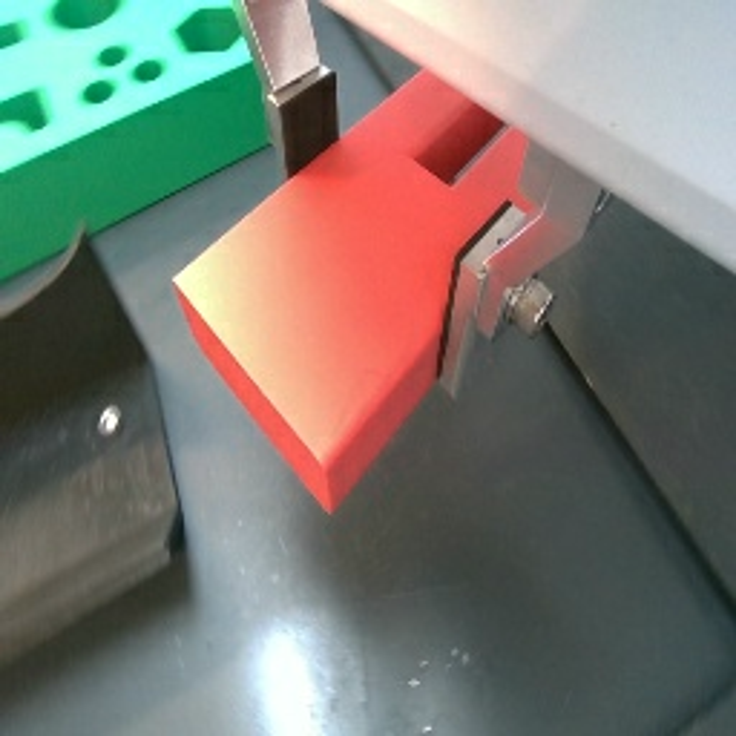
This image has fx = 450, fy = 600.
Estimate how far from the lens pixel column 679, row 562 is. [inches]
Approx. 7.8 inches

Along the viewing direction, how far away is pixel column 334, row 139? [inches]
Approx. 6.2 inches

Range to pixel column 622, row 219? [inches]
Approx. 8.8 inches

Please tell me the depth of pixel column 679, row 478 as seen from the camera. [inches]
Approx. 7.8 inches

